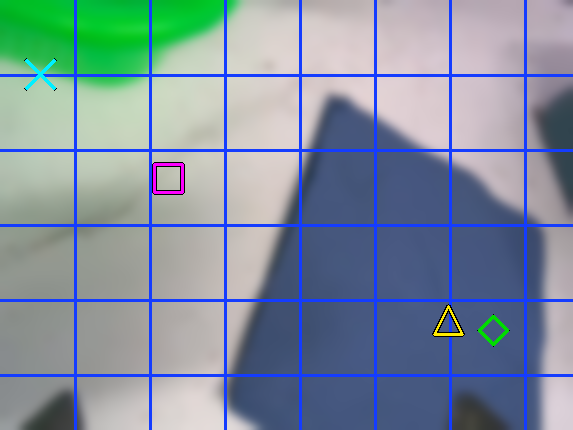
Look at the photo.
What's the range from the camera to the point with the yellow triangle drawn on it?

26.5 centimeters

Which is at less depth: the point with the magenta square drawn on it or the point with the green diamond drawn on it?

the point with the magenta square drawn on it

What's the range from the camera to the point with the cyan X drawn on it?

20.8 centimeters

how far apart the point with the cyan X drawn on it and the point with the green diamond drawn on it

31.7 centimeters

